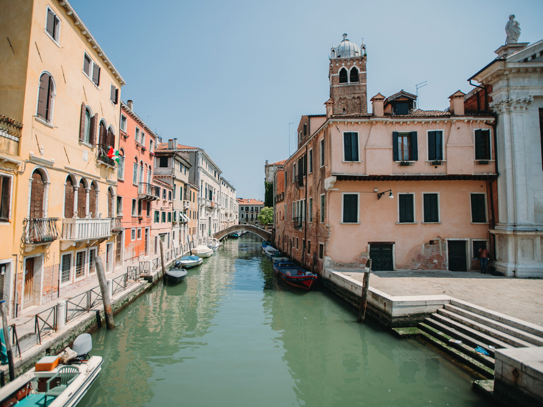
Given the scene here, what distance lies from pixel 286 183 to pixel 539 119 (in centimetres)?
1614

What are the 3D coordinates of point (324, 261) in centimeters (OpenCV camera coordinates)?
(256, 281, 1525)

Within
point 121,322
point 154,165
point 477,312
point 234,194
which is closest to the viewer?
point 477,312

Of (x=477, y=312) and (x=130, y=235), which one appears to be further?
(x=130, y=235)

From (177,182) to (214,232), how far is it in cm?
1853

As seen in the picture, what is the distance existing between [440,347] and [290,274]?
887 cm

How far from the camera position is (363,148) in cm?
1484

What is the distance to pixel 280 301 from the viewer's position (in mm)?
13758

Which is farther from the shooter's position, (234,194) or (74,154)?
(234,194)

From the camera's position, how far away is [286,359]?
8.29 metres

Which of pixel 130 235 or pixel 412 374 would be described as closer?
pixel 412 374

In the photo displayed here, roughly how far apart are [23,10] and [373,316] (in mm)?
14211

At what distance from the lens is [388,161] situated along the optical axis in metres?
14.8

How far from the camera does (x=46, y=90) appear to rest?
9.53 meters

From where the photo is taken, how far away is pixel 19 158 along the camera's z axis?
819cm

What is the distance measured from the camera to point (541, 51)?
1392cm

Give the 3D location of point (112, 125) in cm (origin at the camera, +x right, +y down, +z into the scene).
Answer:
(-757, -372, 1460)

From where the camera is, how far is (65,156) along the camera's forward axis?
1050 centimetres

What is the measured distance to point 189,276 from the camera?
19.6 meters

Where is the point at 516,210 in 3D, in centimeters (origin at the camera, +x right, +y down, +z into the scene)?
(1049, 31, 1380)

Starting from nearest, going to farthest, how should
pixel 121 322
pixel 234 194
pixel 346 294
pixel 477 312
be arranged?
pixel 477 312 → pixel 121 322 → pixel 346 294 → pixel 234 194

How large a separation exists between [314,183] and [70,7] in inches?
506

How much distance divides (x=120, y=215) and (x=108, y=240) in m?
1.84
